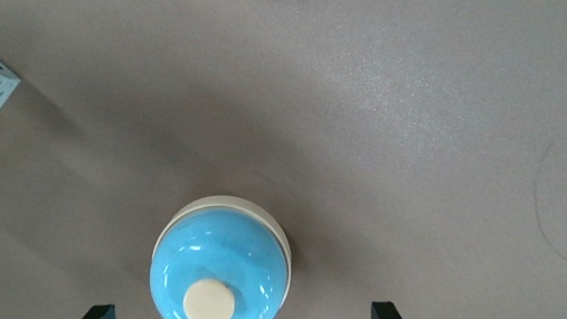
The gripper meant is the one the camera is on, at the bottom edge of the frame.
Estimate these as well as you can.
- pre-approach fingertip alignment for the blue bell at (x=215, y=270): left: 1.1 cm, up: 1.4 cm
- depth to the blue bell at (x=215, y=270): 16.8 cm
